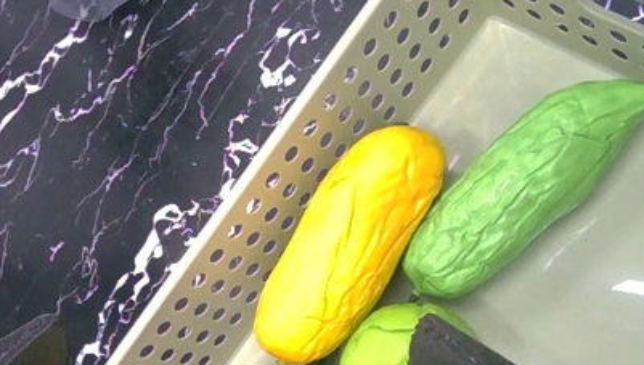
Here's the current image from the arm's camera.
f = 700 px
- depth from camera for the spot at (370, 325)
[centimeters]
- 29.4 cm
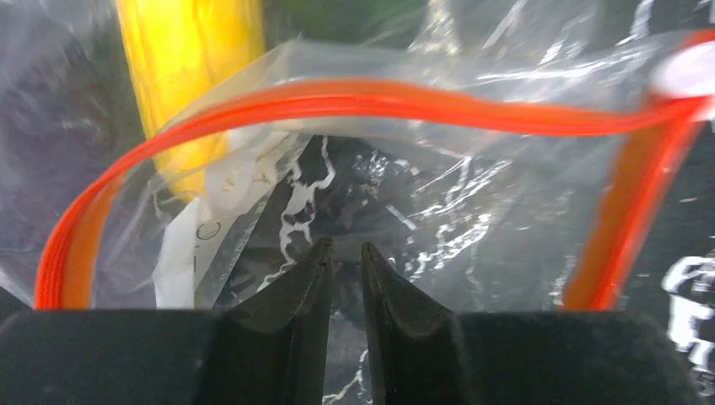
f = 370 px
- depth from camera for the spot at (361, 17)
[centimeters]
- 15.0 cm
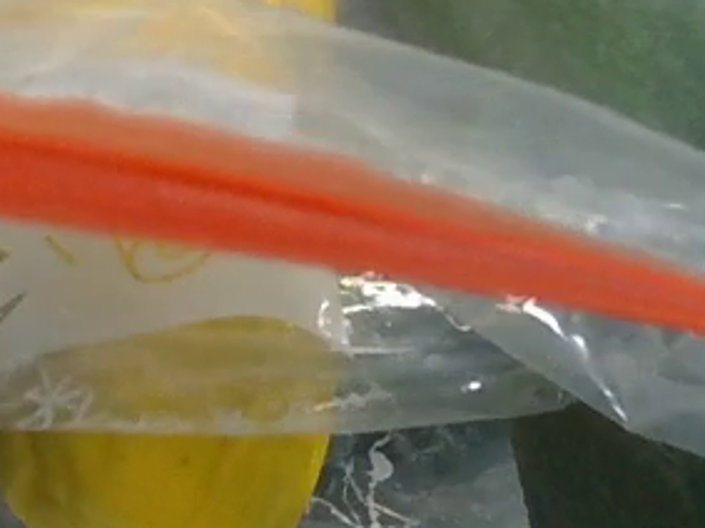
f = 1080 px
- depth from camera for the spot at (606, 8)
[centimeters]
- 13.7 cm
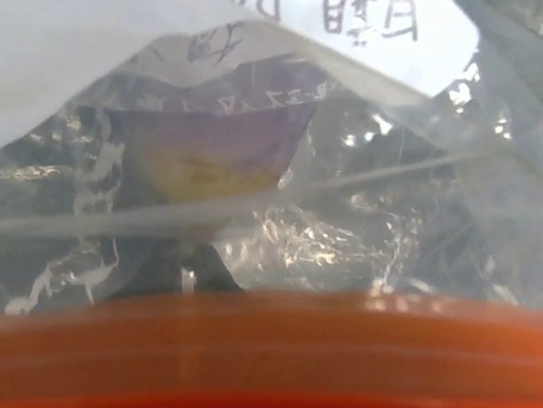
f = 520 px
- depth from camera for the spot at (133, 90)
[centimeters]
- 14.3 cm
